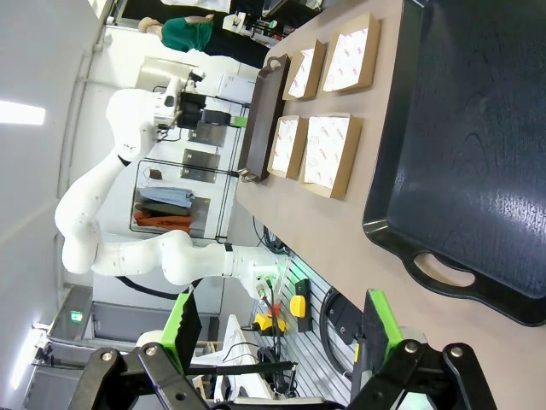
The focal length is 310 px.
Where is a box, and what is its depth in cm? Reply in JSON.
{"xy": [333, 132], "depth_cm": 52.8}
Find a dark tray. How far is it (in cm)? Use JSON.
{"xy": [457, 194], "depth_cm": 29.8}
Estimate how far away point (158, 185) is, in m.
4.007
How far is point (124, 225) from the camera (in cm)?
394.4
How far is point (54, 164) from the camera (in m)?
3.043
